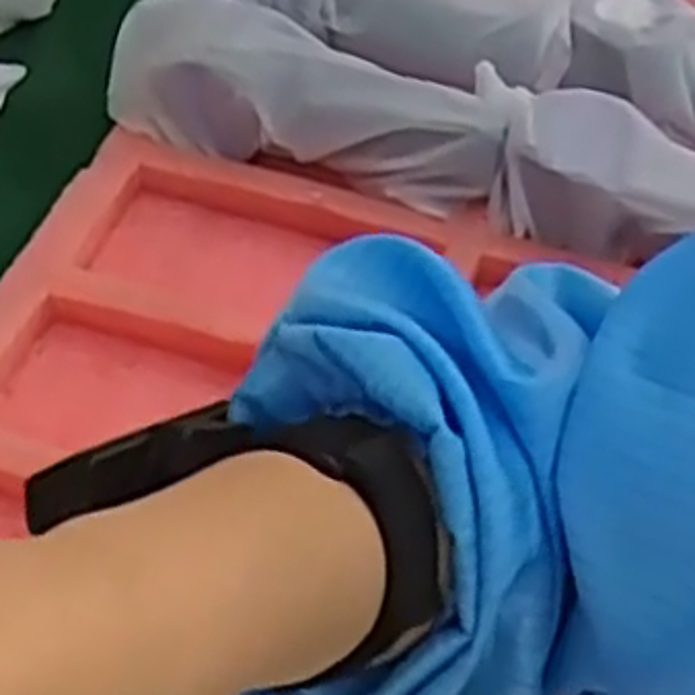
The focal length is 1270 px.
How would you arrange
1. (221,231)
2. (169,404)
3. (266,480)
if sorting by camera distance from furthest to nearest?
(221,231) → (169,404) → (266,480)

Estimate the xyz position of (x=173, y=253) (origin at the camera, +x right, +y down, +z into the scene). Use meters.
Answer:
(-0.072, -0.039, 0.531)

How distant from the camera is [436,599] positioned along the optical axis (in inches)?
12.85

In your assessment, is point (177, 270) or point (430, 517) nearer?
point (430, 517)

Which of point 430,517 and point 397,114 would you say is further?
point 397,114

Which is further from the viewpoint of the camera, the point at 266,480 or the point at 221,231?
the point at 221,231

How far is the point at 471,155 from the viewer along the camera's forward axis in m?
0.524

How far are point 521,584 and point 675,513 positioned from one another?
5.5 cm

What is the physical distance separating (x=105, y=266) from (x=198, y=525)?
0.739 feet

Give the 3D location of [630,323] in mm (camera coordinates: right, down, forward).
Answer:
(75, -6, 333)

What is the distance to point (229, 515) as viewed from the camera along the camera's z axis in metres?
0.314

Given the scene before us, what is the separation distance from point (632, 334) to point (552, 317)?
52 millimetres

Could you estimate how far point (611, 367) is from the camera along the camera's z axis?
0.328 m

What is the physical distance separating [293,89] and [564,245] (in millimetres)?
130

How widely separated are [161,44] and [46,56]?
16.7 cm

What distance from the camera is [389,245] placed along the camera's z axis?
14.87 inches

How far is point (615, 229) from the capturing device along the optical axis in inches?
20.27

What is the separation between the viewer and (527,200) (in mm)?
516

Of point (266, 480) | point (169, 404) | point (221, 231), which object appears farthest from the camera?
point (221, 231)

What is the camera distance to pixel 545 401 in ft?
1.094

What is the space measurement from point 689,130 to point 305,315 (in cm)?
26.5

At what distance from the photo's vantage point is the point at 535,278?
40.7cm

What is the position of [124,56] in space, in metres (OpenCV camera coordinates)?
(-0.097, -0.127, 0.555)
